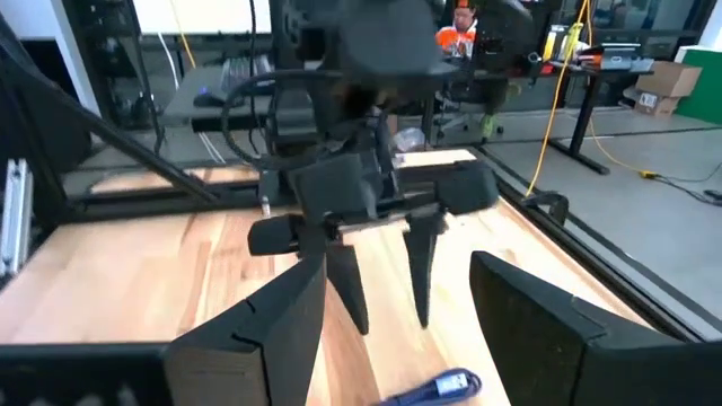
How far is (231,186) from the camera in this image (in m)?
0.619

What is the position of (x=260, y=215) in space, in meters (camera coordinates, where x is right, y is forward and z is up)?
(-0.173, 0.580, -0.022)

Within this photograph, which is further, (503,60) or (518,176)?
(518,176)

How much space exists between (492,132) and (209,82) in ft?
9.425

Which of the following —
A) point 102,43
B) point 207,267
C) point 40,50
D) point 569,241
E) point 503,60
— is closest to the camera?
point 207,267

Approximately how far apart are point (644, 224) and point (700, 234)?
0.286m

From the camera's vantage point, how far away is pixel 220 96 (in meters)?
0.877

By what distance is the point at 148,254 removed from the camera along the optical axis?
0.488m

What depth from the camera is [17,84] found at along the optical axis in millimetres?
443

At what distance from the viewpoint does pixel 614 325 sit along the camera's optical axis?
0.061 m

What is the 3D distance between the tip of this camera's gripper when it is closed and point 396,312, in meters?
0.322

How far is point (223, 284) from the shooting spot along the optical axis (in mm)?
444

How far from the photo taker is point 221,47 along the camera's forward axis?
2.511 m

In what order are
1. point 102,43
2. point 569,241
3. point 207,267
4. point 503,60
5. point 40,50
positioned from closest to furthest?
point 207,267 < point 569,241 < point 503,60 < point 40,50 < point 102,43

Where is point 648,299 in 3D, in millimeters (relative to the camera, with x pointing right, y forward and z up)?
(327, 420, -114)

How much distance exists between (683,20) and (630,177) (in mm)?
2898

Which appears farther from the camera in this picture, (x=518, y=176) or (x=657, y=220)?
(x=518, y=176)

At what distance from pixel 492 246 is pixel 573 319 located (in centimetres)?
48.5

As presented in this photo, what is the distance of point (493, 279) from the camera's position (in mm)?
88

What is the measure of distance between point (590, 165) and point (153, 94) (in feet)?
11.651

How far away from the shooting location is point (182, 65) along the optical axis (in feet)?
8.435

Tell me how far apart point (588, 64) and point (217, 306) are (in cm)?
284.9

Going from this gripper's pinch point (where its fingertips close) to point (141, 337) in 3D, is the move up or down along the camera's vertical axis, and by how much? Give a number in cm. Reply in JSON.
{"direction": "down", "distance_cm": 12.1}

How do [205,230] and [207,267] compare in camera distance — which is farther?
[205,230]

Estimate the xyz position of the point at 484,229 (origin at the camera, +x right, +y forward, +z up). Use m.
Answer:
(0.180, 0.562, -0.042)

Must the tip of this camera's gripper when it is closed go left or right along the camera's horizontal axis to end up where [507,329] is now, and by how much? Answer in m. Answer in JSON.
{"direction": "right", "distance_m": 0.021}

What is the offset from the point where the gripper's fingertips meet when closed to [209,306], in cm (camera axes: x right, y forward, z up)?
(-19.2, 30.3, -10.0)
